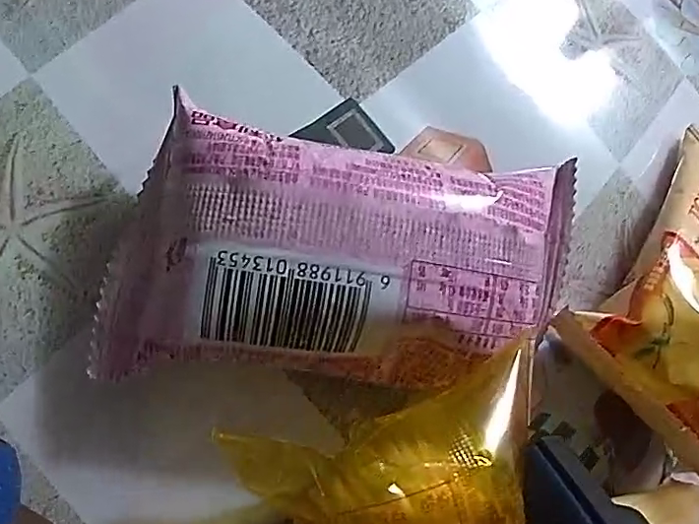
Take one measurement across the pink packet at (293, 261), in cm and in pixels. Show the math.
Actual span ~ 9.5 cm
Endpoints: (126, 231), (554, 308)
Span in pixels = sqrt((554 - 126)**2 + (308 - 231)**2) = 435 px
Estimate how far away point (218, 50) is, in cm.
16.0
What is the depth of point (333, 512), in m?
0.107
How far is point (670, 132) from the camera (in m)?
0.173
